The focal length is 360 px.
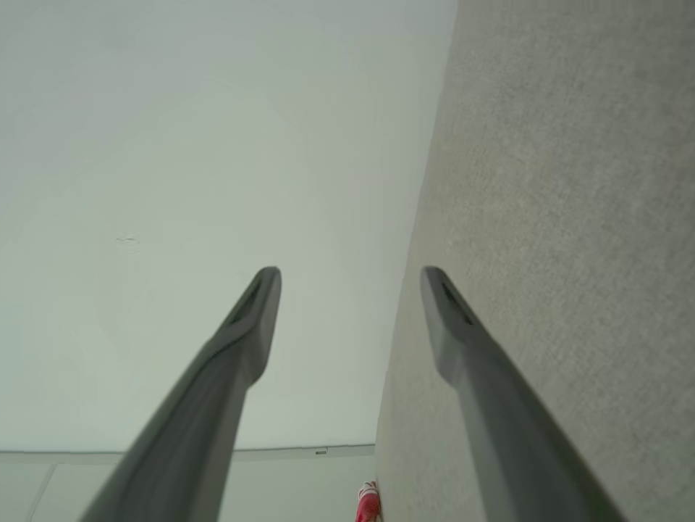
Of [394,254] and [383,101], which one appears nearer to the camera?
[383,101]

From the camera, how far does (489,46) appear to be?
215 mm

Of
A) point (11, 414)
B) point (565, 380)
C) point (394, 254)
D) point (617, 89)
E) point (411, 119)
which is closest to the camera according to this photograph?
point (617, 89)

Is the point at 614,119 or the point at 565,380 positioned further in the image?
the point at 565,380

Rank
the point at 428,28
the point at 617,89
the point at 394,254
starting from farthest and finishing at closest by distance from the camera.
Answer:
the point at 394,254, the point at 428,28, the point at 617,89

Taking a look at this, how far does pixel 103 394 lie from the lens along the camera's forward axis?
2.675ft

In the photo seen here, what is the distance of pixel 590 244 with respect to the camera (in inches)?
5.71

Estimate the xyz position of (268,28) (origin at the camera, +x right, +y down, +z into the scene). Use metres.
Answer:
(-0.115, -0.340, 0.504)

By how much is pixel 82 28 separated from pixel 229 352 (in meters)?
0.640

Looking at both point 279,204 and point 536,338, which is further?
point 279,204

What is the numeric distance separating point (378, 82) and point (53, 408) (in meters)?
1.024

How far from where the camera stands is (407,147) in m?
0.586

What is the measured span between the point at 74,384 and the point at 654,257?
1.036 metres

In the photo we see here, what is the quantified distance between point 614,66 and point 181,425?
18.5 centimetres

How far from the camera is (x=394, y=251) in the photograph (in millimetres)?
681

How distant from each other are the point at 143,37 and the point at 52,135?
22.2cm

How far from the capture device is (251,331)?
8.5cm

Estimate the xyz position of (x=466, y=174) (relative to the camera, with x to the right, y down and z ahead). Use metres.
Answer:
(0.082, -0.060, 0.241)

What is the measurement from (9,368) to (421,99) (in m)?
1.023

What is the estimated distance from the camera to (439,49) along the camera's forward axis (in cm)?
50.8

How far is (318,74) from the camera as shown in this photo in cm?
54.0

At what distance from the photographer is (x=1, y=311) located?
68.2cm

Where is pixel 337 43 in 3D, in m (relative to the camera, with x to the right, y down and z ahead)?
(-0.015, -0.327, 0.521)
